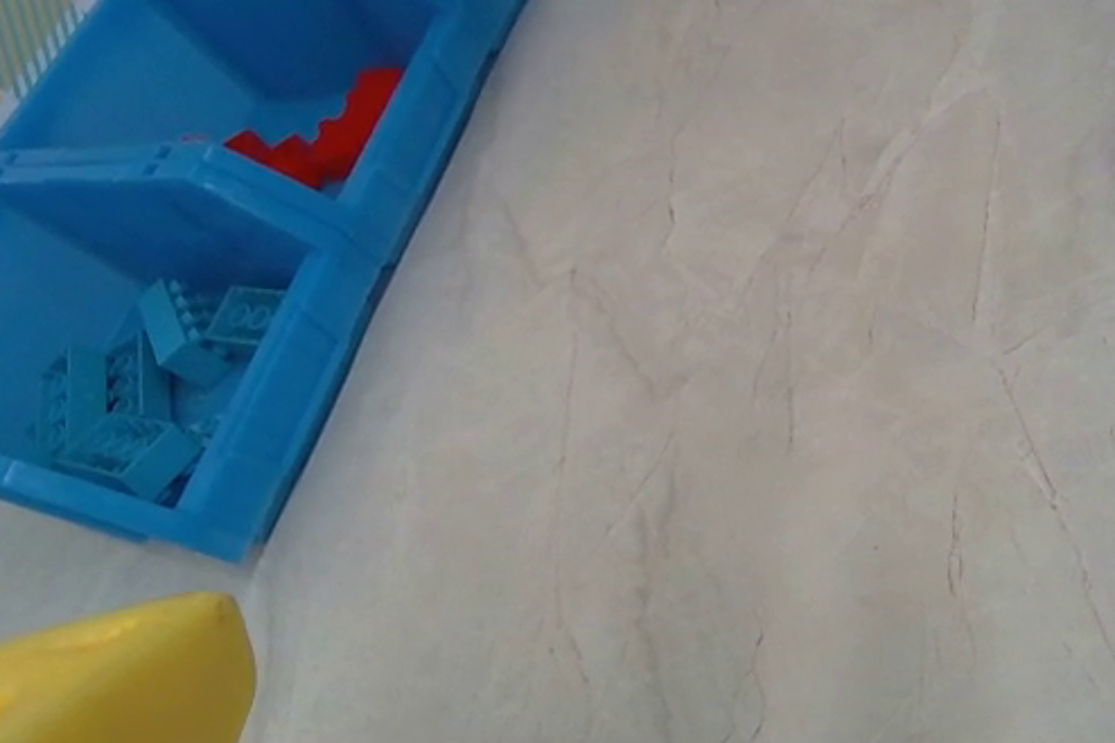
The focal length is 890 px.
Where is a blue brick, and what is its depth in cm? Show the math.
Position in the image: (242, 319)
Edges: (228, 348), (257, 289)
Apparent size = √((257 − 228)² + (348 − 289)²) = 66 px
Real size ≈ 3.6 cm
Distance from the camera = focal length × real size / apparent size = 890 × 3.6 / 66 = 48.5 cm
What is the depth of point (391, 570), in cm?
37.6
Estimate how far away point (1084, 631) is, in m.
0.266
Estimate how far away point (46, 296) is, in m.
0.506
